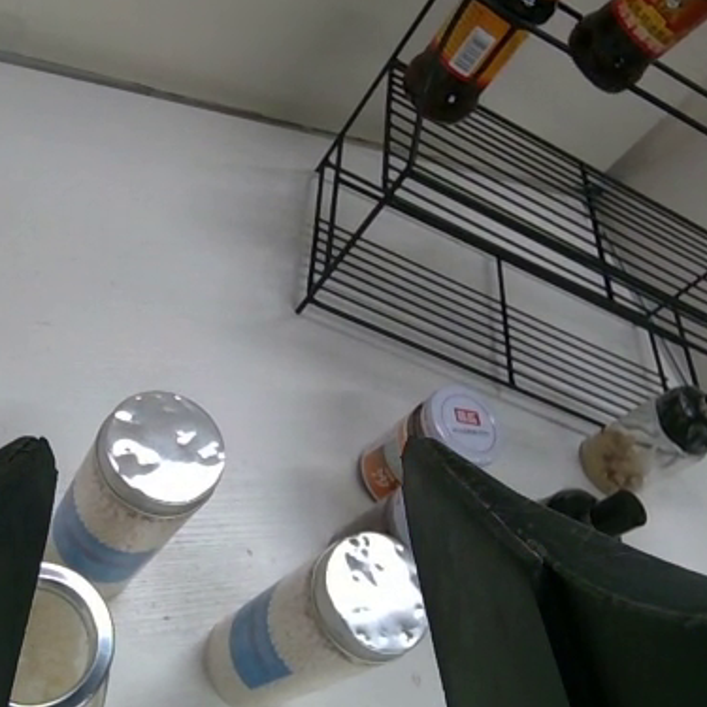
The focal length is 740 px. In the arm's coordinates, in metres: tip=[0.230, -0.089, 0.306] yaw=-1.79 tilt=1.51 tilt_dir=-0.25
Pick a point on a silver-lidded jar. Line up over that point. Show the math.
Silver-lidded jar: pixel (151, 468)
Going straight down, the gripper lands at: (40, 677)
Offset right in the image: about 0.027 m
Offset up in the image: about 0.079 m
Image right, in the arm's axes = (cos(yaw), sin(yaw)) = (cos(-1.79), sin(-1.79)) = (-0.217, -0.976)
Image up, in the arm's axes = (-sin(yaw), cos(yaw)) = (0.976, -0.217)
Move = offset right * image right + offset up * image up = 0.027 * (-0.217, -0.976) + 0.079 * (0.976, -0.217) = (0.071, -0.043) m
Goal = tip + move = (0.230, -0.089) + (0.071, -0.043) = (0.301, -0.132) m
Length of the move = sqrt(0.071^2 + (-0.043)^2) = 0.083 m
Lined up before moving (within 0.02 m)? 0.083 >= 0.02, so no
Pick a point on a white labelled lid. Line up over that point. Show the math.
White labelled lid: pixel (459, 417)
Going straight down, the gripper lands at: (40, 677)
Offset right in the image: about 0.251 m
Offset up in the image: about 0.190 m
Image right, in the arm's axes = (cos(yaw), sin(yaw)) = (cos(-1.79), sin(-1.79)) = (-0.217, -0.976)
Image up, in the arm's axes = (-sin(yaw), cos(yaw)) = (0.976, -0.217)
Move = offset right * image right + offset up * image up = 0.251 * (-0.217, -0.976) + 0.190 * (0.976, -0.217) = (0.131, -0.286) m
Goal = tip + move = (0.230, -0.089) + (0.131, -0.286) = (0.361, -0.375) m
Length of the move = sqrt(0.131^2 + (-0.286)^2) = 0.315 m
Lined up before moving (within 0.02 m)? 0.315 >= 0.02, so no
